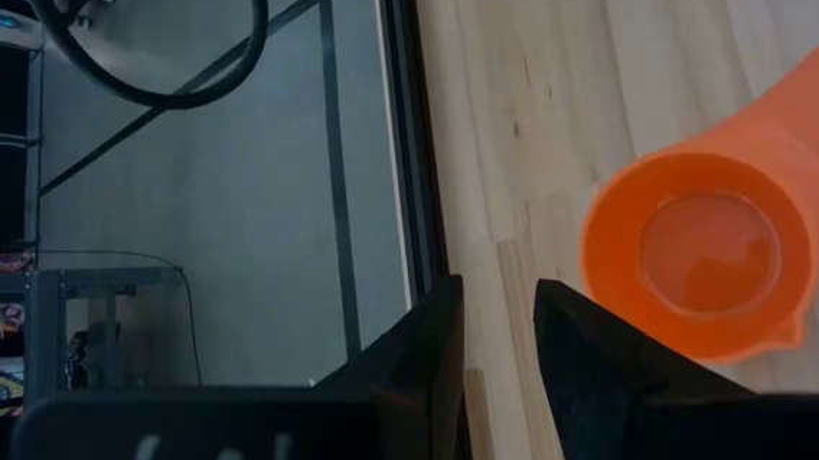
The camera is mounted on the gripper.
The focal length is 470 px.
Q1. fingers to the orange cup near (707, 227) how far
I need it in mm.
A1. Estimated at 155 millimeters.

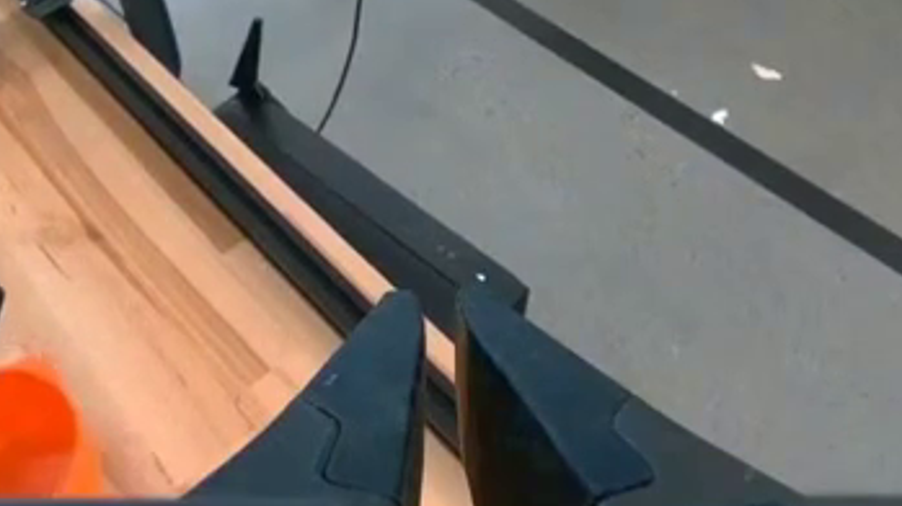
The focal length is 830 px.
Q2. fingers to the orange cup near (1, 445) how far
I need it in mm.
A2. Estimated at 353 millimeters.

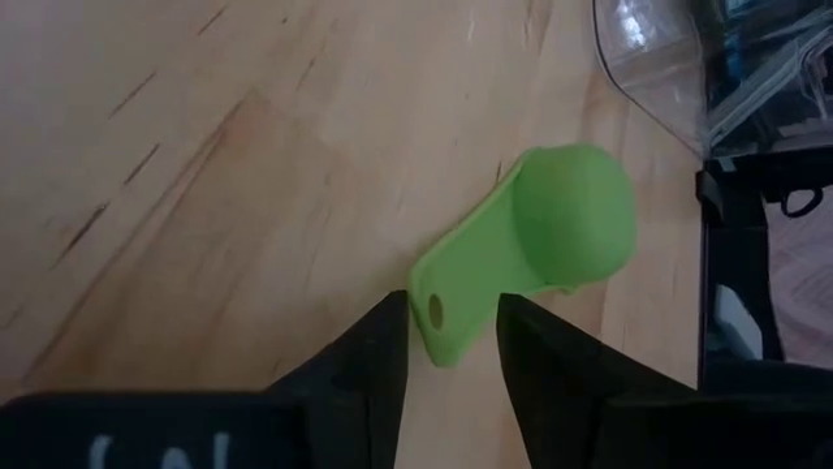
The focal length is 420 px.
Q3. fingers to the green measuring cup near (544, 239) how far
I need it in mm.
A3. Estimated at 58 millimeters.

